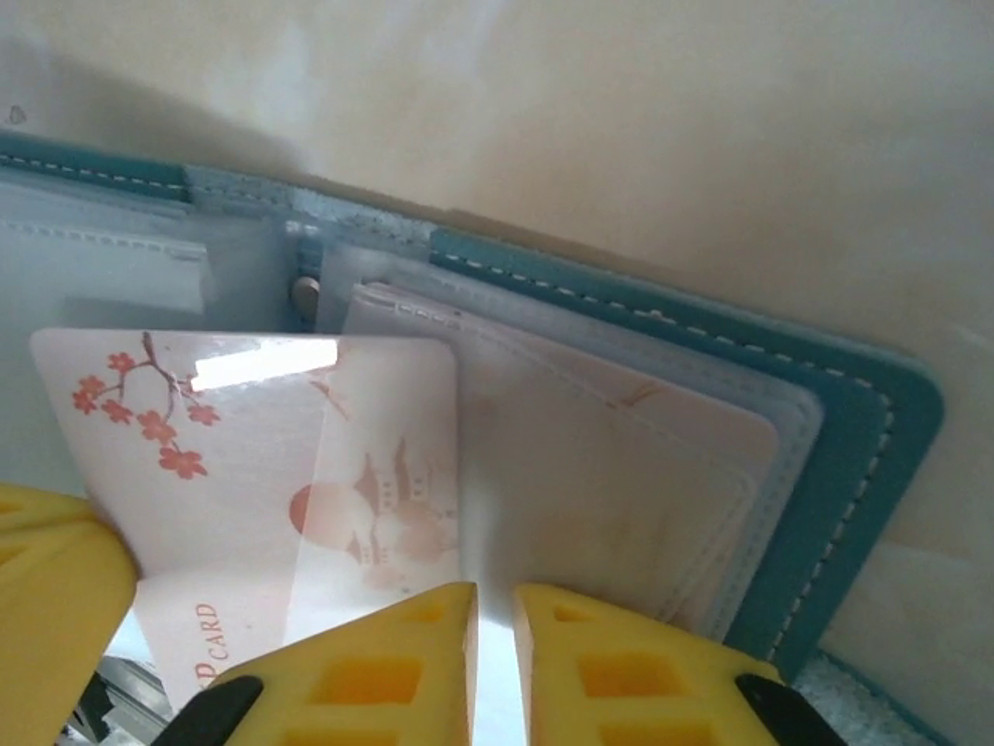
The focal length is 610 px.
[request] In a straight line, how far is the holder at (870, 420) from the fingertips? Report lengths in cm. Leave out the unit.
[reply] 5.8
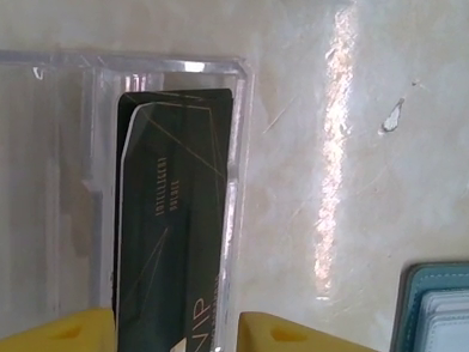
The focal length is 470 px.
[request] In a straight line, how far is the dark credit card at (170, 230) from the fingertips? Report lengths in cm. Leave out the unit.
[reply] 3.2
